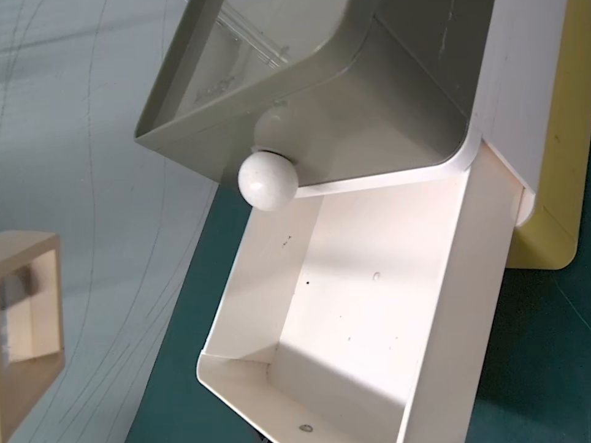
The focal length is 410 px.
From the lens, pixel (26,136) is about seventy-one centimetres away.
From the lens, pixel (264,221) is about thirty-four centimetres away.
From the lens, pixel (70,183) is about seventy-three centimetres away.
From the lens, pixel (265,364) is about thirty-four centimetres away.
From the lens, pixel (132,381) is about seventy-six centimetres away.
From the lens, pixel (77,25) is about seventy-three centimetres away.
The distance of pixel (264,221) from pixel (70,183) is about forty-nine centimetres.
